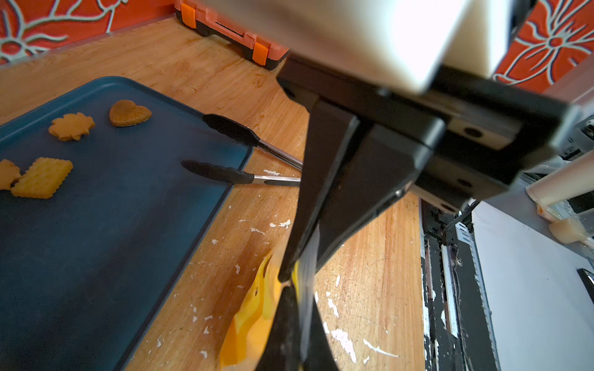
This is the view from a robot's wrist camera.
lateral correction for the blue tray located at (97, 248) - 21.8 cm left
sideways alignment to the heart located at (126, 113) - 26.2 cm left
end effector to the blue tray axial - 10.6 cm
gripper line to the heart located at (126, 113), vertical (wrist cam) - 2.9 cm up
